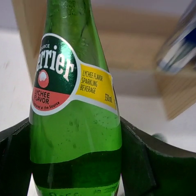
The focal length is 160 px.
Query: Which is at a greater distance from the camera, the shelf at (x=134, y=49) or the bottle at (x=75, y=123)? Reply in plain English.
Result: Measured from the camera, the farther of the shelf at (x=134, y=49) and the bottle at (x=75, y=123) is the shelf.
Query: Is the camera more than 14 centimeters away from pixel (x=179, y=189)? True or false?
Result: False.
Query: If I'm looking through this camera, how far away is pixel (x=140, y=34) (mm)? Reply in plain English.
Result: The estimated depth of pixel (x=140, y=34) from the camera is 338 millimeters.
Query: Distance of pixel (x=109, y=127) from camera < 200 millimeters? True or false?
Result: True.
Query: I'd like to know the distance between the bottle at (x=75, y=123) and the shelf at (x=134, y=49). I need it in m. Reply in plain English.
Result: The 3D distance between the bottle at (x=75, y=123) and the shelf at (x=134, y=49) comes to 0.256 meters.
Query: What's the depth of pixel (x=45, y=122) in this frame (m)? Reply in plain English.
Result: In this image, the depth of pixel (x=45, y=122) is roughly 0.092 meters.
